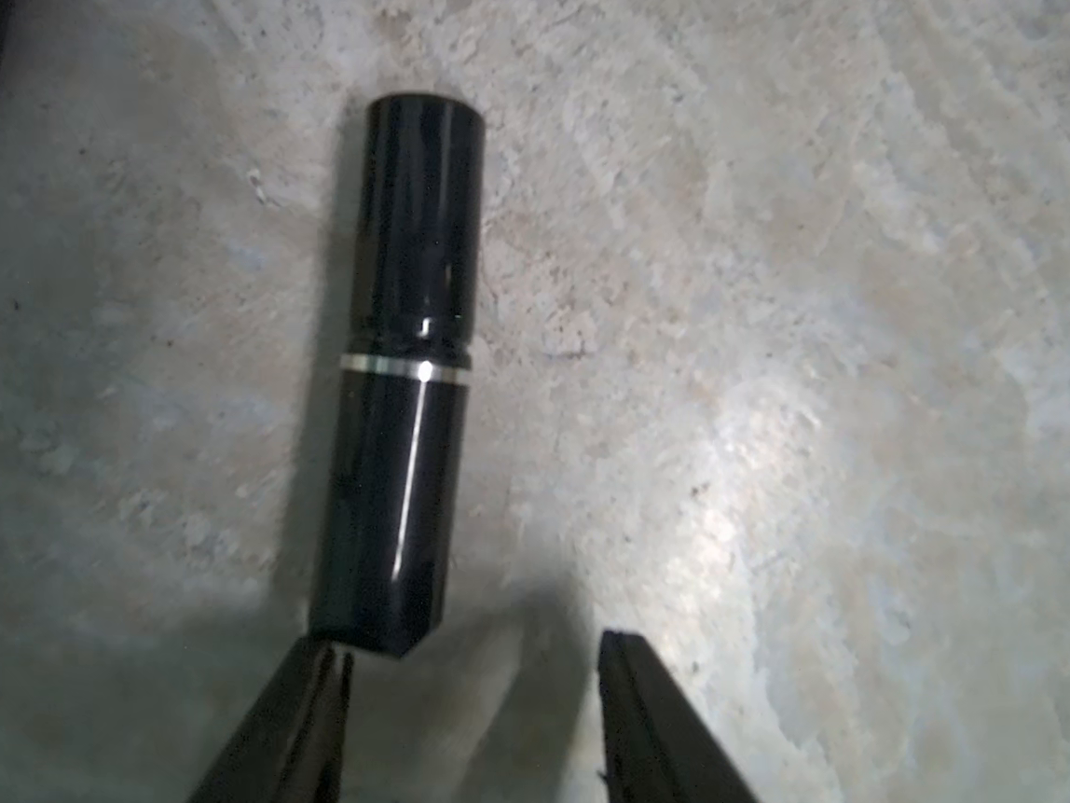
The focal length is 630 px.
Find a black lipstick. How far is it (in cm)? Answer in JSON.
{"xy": [408, 370], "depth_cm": 9.3}
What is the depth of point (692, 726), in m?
0.073
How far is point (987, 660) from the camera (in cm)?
11.2
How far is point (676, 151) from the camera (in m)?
0.118
